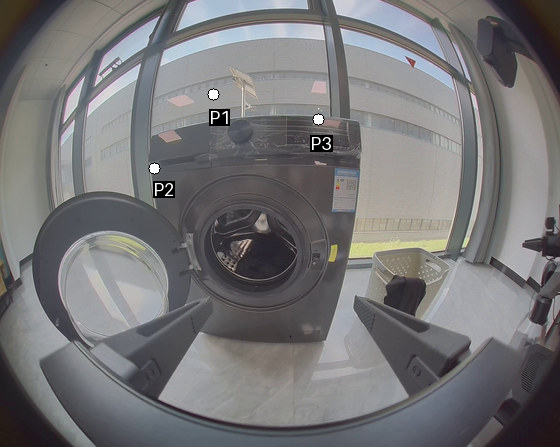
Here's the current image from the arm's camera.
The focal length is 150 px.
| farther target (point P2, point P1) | point P1 |
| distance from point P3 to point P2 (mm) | 472 |
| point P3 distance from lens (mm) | 314 |
